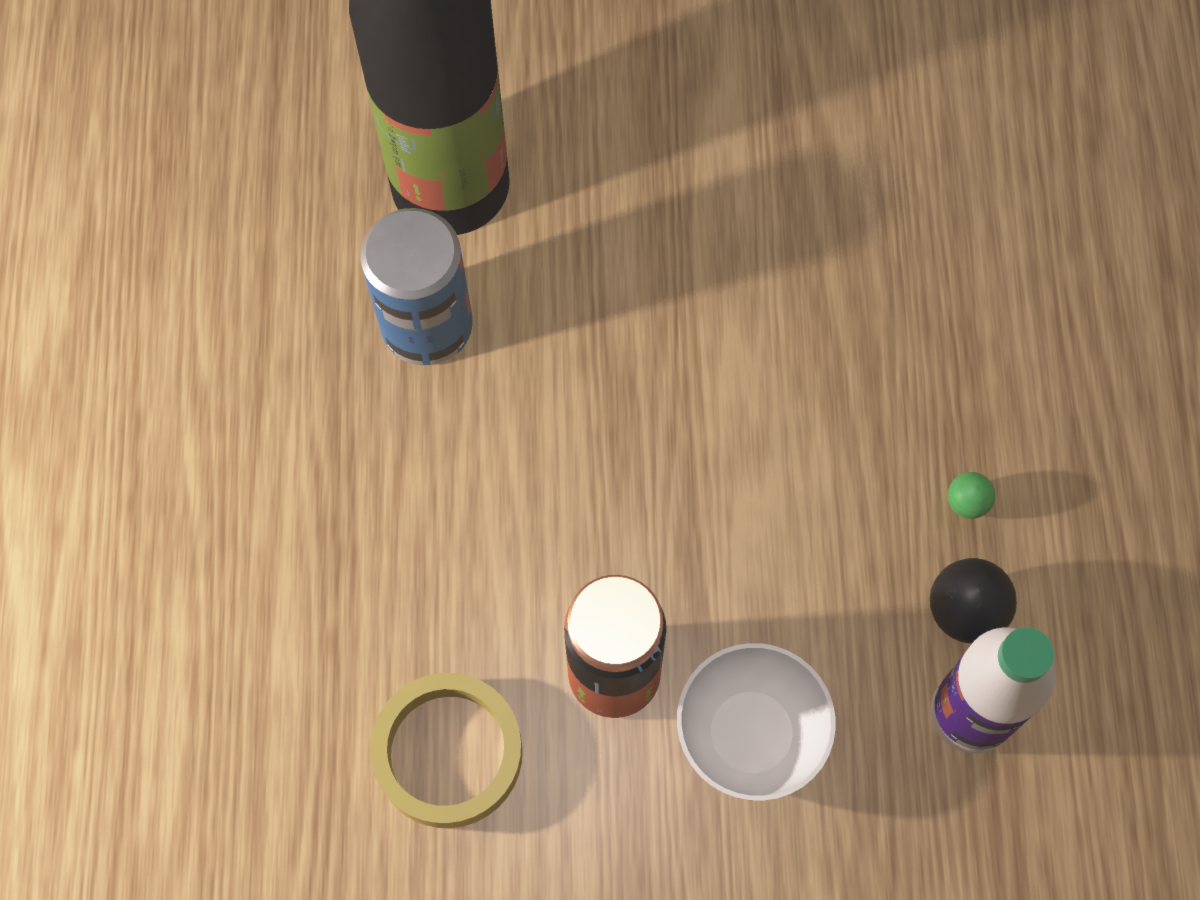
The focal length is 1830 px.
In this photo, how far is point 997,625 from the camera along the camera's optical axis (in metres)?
1.19

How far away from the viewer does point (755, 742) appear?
120.4cm

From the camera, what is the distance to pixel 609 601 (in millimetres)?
1091

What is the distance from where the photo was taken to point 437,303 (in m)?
1.21

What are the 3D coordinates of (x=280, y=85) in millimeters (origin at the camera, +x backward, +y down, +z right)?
(-1377, -275, -241)

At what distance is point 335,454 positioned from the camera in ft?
4.19

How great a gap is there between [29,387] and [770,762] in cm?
58.2

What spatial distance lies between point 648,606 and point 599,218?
0.36 meters

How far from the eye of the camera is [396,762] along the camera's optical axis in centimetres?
120.4

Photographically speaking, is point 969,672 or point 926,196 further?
point 926,196

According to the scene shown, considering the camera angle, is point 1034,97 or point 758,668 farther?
point 1034,97

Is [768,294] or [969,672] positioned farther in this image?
[768,294]

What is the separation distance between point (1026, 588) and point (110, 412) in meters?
0.65

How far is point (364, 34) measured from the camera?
43.95 inches

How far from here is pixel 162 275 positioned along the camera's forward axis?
4.343 feet

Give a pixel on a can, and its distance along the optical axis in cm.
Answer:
(417, 285), 118.6 cm

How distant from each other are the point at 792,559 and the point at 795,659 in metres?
0.09

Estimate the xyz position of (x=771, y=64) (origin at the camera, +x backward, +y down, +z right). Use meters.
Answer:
(-1.381, -0.292, 0.130)
